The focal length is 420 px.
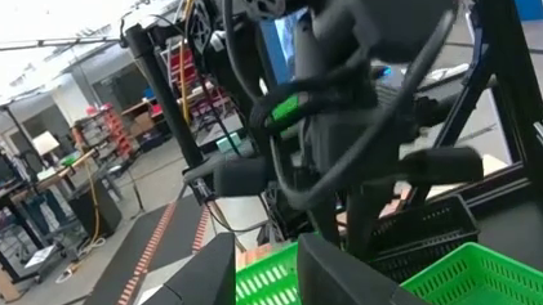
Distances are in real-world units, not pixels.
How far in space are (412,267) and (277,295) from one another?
0.629ft

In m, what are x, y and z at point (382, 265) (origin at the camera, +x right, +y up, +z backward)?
(0.149, -0.154, -0.574)

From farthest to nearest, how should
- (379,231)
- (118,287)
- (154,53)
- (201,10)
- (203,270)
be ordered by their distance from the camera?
1. (118,287)
2. (154,53)
3. (379,231)
4. (201,10)
5. (203,270)

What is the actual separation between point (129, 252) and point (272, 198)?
3123 millimetres

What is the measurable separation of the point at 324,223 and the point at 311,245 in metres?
0.211

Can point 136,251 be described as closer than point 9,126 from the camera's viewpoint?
Yes

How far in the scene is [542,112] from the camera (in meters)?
0.620

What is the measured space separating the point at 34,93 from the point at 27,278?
7.828ft

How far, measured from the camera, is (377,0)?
24.0cm

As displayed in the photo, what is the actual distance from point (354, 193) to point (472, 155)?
8.2 cm

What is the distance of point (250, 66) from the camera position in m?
0.551

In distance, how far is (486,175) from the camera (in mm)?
692

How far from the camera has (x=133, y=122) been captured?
17.586 feet

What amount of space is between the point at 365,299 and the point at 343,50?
22.8 cm

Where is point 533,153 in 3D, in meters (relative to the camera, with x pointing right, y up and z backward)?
(0.370, -0.003, -0.631)

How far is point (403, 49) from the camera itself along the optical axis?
241 mm

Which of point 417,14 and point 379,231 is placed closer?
point 417,14

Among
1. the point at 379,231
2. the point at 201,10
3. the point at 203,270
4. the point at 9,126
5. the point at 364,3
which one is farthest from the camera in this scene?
the point at 9,126

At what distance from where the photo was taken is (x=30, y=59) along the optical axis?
4896 mm

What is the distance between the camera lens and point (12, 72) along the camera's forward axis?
4794 millimetres

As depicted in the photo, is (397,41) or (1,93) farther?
(1,93)

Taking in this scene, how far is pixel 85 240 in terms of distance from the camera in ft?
13.435

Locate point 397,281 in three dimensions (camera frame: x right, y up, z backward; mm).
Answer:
(170, -176, -575)
